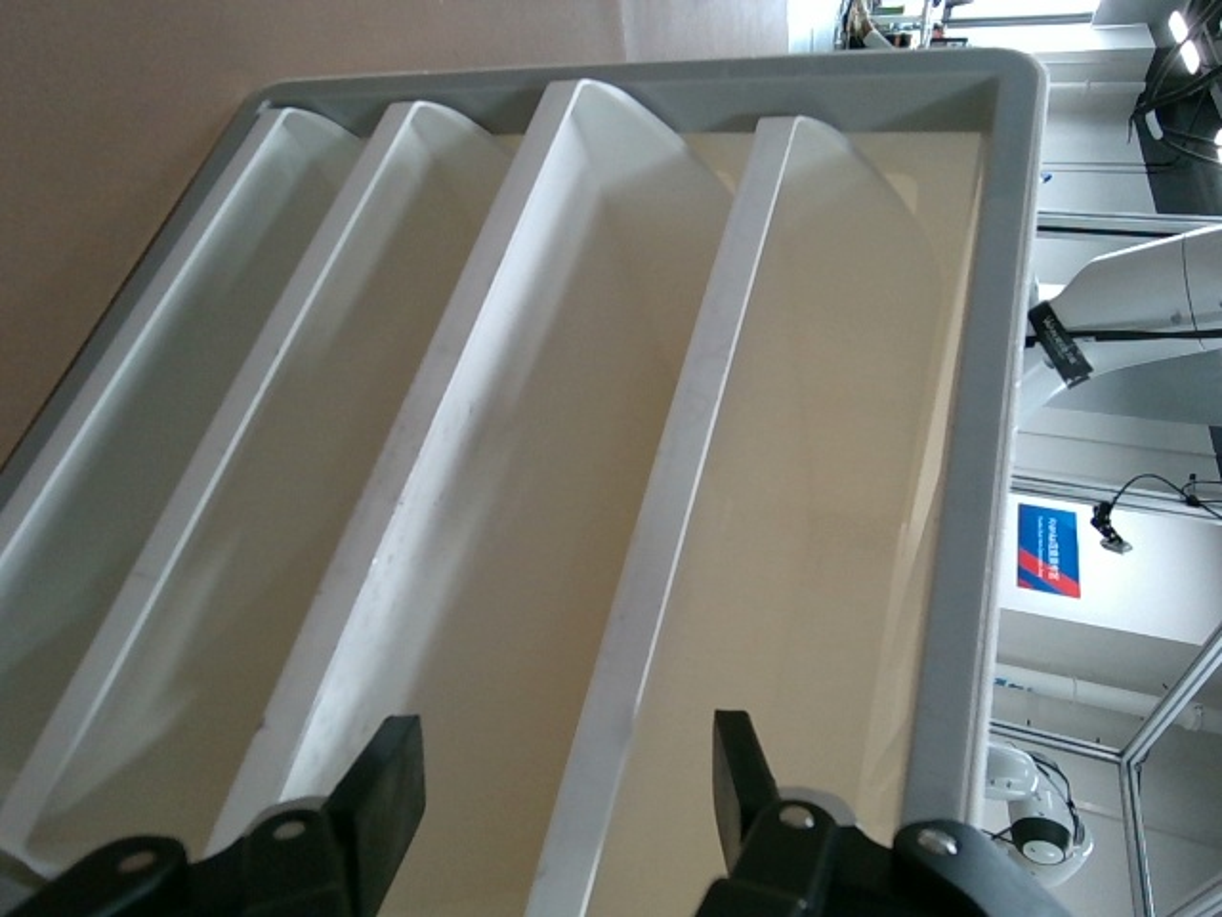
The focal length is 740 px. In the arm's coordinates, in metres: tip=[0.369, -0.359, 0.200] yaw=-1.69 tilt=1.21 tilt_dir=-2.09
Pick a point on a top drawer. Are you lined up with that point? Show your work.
Top drawer: pixel (841, 495)
Spot straight below the gripper: (386, 690)
Error right in the image ≈ 0.082 m
Error up in the image ≈ 0.029 m
Image right, in the arm's axes = (cos(yaw), sin(yaw)) = (cos(-1.69), sin(-1.69)) = (-0.119, -0.993)
Image up, in the arm's axes = (-sin(yaw), cos(yaw)) = (0.993, -0.119)
Move = error right × image right + error up × image up = 0.082 × (-0.119, -0.993) + 0.029 × (0.993, -0.119) = (0.019, -0.085) m
Goal = tip + move = (0.369, -0.359) + (0.019, -0.085) = (0.388, -0.444) m
Distance to move = √(0.019² + (-0.085)²) = 0.087 m
Lined up (within 0.02 m)? 0.087 ≥ 0.02, so no
